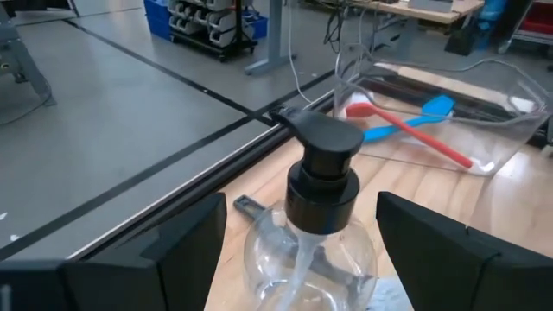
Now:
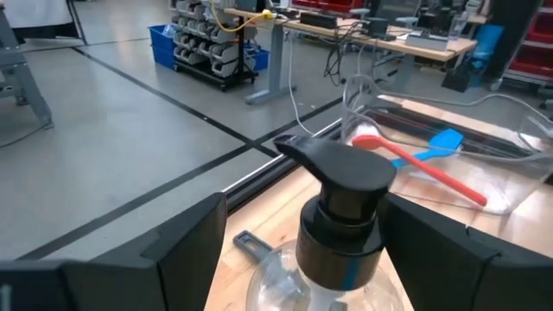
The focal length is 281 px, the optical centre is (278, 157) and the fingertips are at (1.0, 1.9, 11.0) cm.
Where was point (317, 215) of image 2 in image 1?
[301, 174]
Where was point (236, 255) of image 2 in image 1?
[236, 217]
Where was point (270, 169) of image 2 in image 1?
[267, 138]
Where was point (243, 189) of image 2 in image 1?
[241, 157]
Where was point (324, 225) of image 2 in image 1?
[307, 182]
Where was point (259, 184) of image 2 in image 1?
[258, 152]
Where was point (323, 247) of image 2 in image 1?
[307, 200]
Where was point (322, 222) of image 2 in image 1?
[305, 180]
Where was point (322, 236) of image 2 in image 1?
[306, 191]
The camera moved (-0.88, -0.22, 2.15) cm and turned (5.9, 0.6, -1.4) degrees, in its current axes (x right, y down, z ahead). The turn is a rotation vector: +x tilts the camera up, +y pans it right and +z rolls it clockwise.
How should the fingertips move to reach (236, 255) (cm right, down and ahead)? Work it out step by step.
Match in image 1: (236, 217)
Lens distortion: small
With the camera's turn undone = (236, 217) rotated by (-5.9, -0.6, 1.4) degrees = (230, 247)
Shift in y = 247 − 255 = -8 px, too small to triangulate
Estimated depth ≈ 27.7 cm
Right of the camera = (x − centre x) × depth ÷ focal length = (236 − 278) × 27.7 ÷ 281 = -4.1 cm
Down from the camera = (y − centre y) × depth ÷ focal length = (255 − 157) × 27.7 ÷ 281 = 9.7 cm
Offset = (right, down, depth) − fingertips = (-4.1, 9.7, 27.7) − (1.0, 1.9, 11.0) = (-5.1, 7.8, 16.7) cm
Between the fingers? no
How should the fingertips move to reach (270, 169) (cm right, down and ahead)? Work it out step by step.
Match in image 1: (267, 138)
Lens distortion: small
With the camera's turn undone = (267, 138) rotated by (-5.9, -0.6, 1.4) degrees = (264, 167)
Shift in x = 264 − 270 = -6 px, too small to triangulate
Estimated depth ≈ 37.7 cm
Right of the camera = (x − centre x) × depth ÷ focal length = (270 − 278) × 37.7 ÷ 281 = -1.1 cm
Down from the camera = (y − centre y) × depth ÷ focal length = (169 − 157) × 37.7 ÷ 281 = 1.6 cm
Offset = (right, down, depth) − fingertips = (-1.1, 1.6, 37.7) − (1.0, 1.9, 11.0) = (-2.1, -0.3, 26.7) cm
Between the fingers? no
